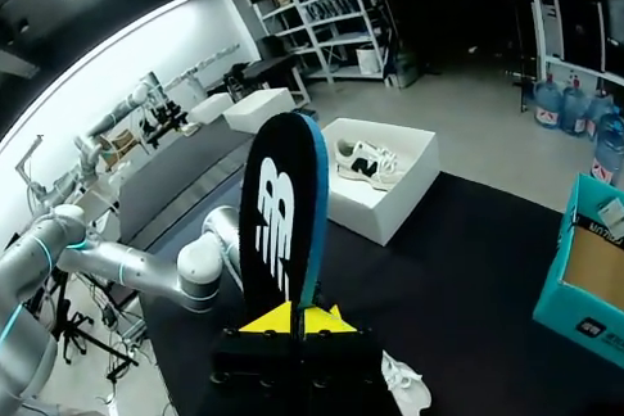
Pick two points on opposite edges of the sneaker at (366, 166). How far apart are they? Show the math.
Physical size ≈ 11.0 cm
Edge pixels: (362, 180), (374, 146)
Apparent size = √((374 − 362)² + (180 − 146)²) = 36 px
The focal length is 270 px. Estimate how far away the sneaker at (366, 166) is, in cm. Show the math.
Depth = focal length × physical size / apparent size = 270 × 11.0 / 36 = 82.5 cm
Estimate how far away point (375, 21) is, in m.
2.683
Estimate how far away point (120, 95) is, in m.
3.344
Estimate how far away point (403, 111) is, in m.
2.570
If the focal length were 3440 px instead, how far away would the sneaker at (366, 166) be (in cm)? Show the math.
Depth = focal length × physical size / apparent size = 3440 × 11.0 / 36 = 1051.1 cm
